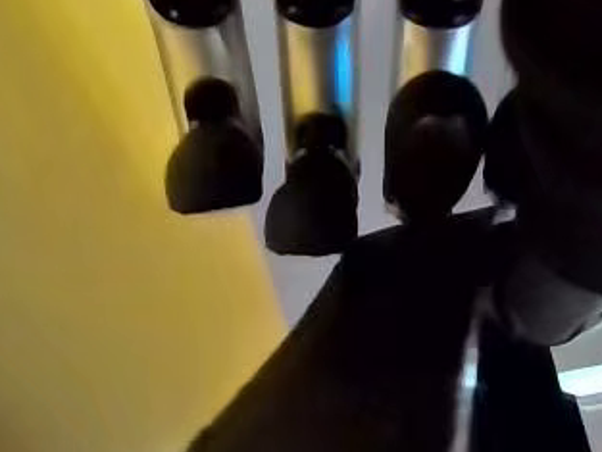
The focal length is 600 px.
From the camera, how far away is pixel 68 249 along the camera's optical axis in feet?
0.506

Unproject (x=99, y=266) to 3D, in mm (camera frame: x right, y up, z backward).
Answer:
(-52, -11, -159)

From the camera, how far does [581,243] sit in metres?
0.069

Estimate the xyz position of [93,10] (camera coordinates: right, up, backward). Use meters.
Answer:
(-0.056, 0.058, -0.181)

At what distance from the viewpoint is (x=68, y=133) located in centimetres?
16.7

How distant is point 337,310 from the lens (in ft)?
0.273

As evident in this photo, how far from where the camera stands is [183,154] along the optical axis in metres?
0.107

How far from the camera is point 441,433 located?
0.062m

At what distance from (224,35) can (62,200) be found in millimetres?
80

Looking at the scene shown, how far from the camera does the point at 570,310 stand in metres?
0.080

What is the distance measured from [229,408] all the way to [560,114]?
5.1 centimetres

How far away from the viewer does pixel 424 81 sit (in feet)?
0.352

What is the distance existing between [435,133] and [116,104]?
4.16 inches

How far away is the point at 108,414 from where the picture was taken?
14.6 cm

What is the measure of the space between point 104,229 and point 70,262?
1.4cm

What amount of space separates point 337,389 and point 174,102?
0.063 m

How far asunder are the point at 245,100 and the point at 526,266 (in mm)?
57

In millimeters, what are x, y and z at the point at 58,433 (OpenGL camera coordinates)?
(-55, -47, -134)
